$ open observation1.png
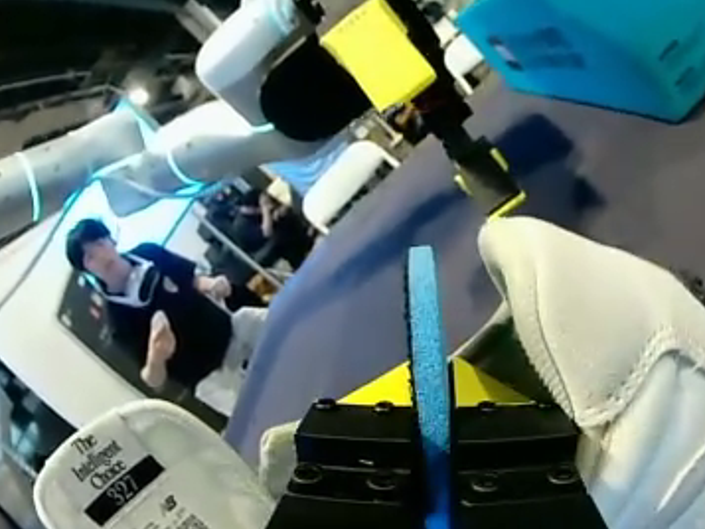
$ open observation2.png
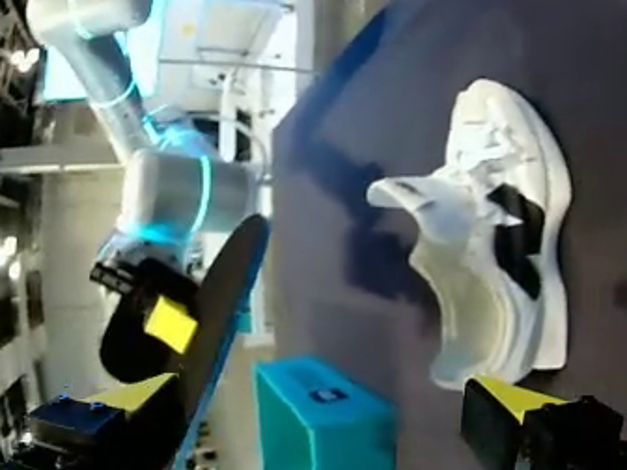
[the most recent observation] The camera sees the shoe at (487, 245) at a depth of 0.9 feet.
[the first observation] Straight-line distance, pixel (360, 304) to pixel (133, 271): 5.4 feet.
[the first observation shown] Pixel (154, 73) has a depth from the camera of 18.8 feet.
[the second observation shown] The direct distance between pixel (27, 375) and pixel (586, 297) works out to 25.8 feet.
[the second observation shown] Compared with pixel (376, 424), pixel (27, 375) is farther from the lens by 15.9 feet.
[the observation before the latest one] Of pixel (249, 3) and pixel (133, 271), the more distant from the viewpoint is pixel (133, 271).
